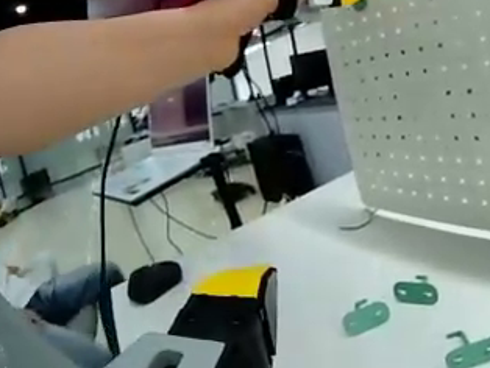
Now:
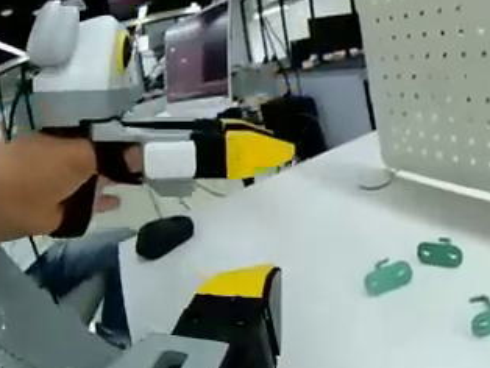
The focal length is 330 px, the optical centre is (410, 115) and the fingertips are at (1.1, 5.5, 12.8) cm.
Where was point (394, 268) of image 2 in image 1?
[372, 308]
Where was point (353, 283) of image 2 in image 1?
[333, 323]
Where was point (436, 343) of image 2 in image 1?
out of view
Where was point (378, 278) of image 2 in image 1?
[356, 318]
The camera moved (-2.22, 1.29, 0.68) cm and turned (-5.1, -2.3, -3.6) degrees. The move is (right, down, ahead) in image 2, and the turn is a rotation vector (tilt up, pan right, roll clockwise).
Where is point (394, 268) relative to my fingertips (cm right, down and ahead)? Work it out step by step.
Match in image 1: (372, 308)
Lens distortion: too large to triangulate
Estimated depth ~ 26.6 cm
Right of the camera ~ -1.3 cm
Down from the camera ~ 13.4 cm
Offset = (right, down, depth) - fingertips = (-1.3, 13.4, 26.6) - (1.1, 5.5, 12.8) = (-2.4, 7.9, 13.8) cm
Would the fingertips close on that exact spot? no
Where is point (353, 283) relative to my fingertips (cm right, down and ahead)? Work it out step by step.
Match in image 1: (333, 323)
Lens distortion: too large to triangulate
Estimated depth ~ 27.7 cm
Right of the camera ~ -5.3 cm
Down from the camera ~ 15.6 cm
Offset = (right, down, depth) - fingertips = (-5.3, 15.6, 27.7) - (1.1, 5.5, 12.8) = (-6.4, 10.1, 14.9) cm
Would the fingertips close on that exact spot? no
